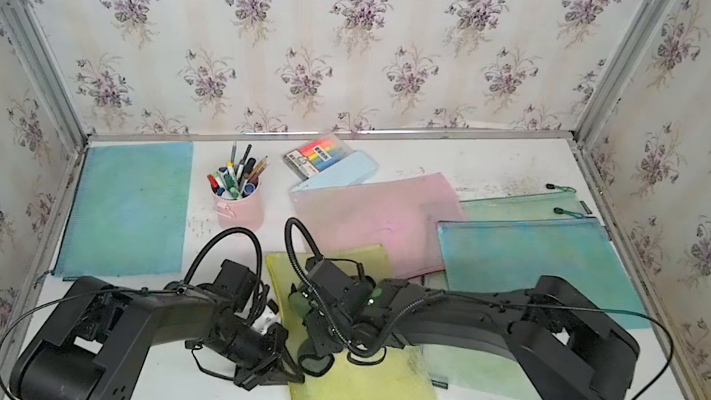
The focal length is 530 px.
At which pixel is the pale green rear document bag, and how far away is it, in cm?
(550, 206), 110.6 cm
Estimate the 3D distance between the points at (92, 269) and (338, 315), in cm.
52.9
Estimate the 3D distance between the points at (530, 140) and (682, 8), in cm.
39.8
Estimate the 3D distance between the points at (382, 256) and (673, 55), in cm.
66.1
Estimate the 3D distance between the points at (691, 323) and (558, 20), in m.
0.619
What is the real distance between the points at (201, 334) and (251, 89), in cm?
65.6
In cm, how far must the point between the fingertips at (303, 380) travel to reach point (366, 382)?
10.2
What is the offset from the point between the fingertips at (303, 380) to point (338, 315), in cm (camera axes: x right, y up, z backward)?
5.0, 14.4, 15.3
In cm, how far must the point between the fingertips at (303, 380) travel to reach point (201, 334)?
26.3
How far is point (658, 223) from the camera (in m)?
1.053
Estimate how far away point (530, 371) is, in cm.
49.6
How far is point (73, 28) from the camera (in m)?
1.061
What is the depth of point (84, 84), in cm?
116.9
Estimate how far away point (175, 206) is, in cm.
111.5
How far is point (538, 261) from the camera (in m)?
1.008
